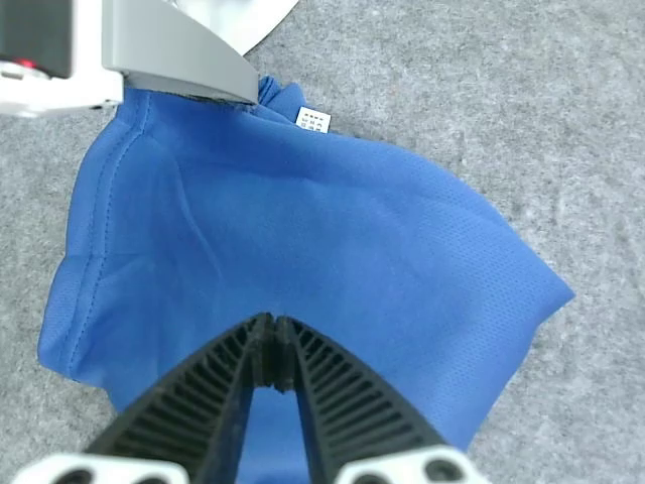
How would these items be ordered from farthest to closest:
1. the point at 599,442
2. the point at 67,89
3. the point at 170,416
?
the point at 599,442
the point at 67,89
the point at 170,416

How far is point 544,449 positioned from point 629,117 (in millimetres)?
155

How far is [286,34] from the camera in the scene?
0.787 feet

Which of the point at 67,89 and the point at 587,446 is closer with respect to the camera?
the point at 67,89

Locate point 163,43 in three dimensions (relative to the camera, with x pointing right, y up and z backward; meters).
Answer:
(-0.041, 0.051, -0.123)

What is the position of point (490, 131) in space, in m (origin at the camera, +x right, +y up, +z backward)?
(0.083, 0.050, -0.218)

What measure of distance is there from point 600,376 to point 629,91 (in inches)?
5.31

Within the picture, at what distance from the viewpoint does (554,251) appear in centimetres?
20.0

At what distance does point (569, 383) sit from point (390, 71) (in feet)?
0.53

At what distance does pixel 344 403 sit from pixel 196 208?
0.406 ft

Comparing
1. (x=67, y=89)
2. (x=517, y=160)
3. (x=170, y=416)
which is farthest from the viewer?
(x=517, y=160)

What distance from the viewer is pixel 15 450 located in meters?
0.19

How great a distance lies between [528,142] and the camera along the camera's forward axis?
215 millimetres

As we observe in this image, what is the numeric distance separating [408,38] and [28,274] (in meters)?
0.22

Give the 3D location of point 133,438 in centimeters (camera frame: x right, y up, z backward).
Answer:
(-3.2, -3.6, -8.2)

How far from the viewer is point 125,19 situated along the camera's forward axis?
11.4cm

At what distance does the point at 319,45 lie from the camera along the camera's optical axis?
9.33 inches

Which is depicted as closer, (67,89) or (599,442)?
(67,89)

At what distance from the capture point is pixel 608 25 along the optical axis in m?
0.23

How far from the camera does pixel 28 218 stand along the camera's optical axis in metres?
0.23

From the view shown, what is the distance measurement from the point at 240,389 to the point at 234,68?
0.10 meters

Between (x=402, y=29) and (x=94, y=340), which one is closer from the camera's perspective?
(x=94, y=340)

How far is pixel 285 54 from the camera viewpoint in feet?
0.78
